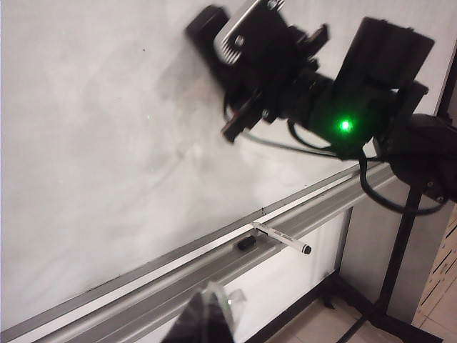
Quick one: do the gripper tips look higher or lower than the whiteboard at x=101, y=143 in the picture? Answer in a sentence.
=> In the picture, the gripper tips appear lower than the whiteboard at x=101, y=143.
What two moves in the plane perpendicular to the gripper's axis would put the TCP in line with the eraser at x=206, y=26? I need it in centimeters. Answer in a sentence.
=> To center the eraser at x=206, y=26 on the tool axis, the gripper moves 2.5 cm left and 4.7 cm up.
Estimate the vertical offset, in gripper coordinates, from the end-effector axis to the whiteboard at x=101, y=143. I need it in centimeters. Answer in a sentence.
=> In the gripper frame, the vertical correction needed to align with the whiteboard at x=101, y=143 is 6.6 cm down.
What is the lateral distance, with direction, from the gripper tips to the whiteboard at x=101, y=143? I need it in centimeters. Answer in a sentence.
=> Centering the tool tip on the whiteboard at x=101, y=143 calls for a sideways translation of 14.0 cm left.
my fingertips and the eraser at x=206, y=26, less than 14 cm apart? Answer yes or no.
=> No
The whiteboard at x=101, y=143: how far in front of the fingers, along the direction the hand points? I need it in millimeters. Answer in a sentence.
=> For the fingertips to be even with the whiteboard at x=101, y=143, the arm must advance 263 mm.
